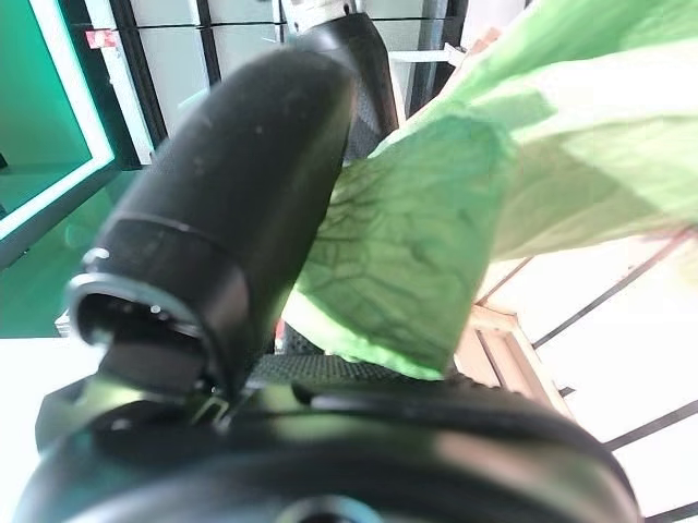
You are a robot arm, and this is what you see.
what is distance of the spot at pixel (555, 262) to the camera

41.7 centimeters

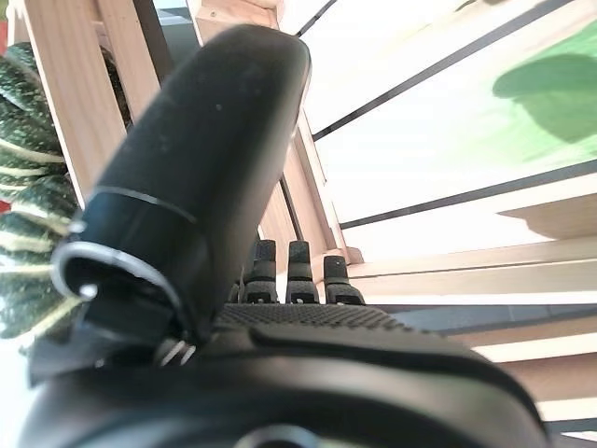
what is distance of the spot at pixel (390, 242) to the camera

32.5 centimeters

